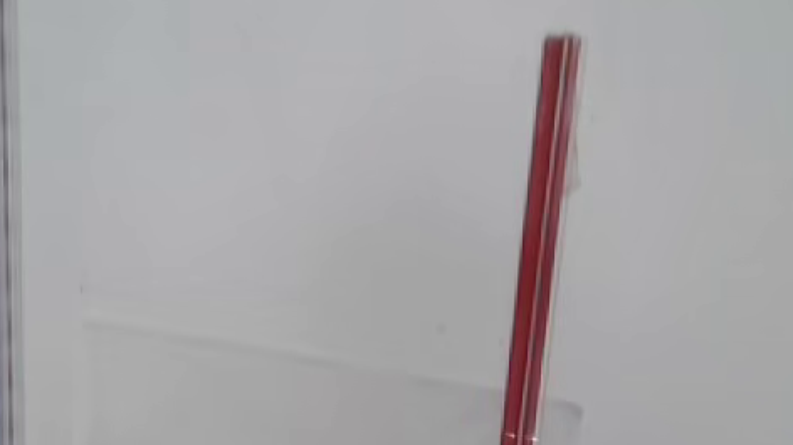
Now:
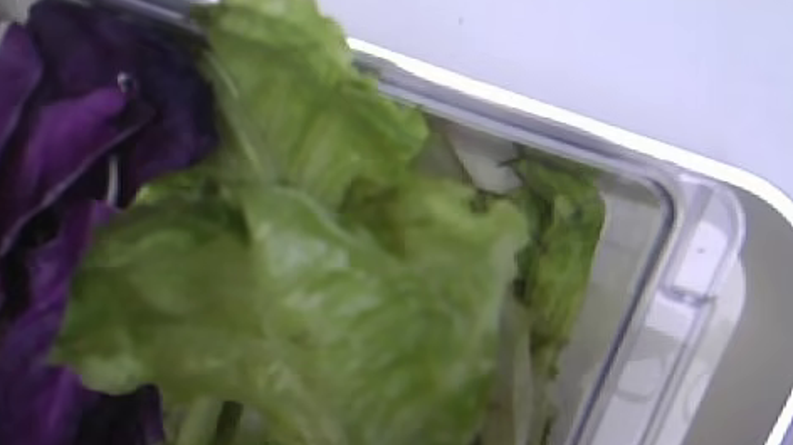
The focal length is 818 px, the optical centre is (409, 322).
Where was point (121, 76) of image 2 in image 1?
out of view
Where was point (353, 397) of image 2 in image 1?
out of view
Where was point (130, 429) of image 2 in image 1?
out of view
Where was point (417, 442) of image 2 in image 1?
out of view
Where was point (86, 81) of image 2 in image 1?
out of view
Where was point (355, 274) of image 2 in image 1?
out of view
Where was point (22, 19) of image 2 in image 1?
out of view
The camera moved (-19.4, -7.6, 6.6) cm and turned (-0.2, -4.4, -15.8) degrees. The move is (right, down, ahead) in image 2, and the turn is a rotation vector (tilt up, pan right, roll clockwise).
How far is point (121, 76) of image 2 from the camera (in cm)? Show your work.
Same point in image 1: out of view, so can't triangulate
Depth by eye ~ 16.9 cm
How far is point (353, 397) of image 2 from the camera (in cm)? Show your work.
Same point in image 1: out of view, so can't triangulate
Depth by eye ~ 10.7 cm
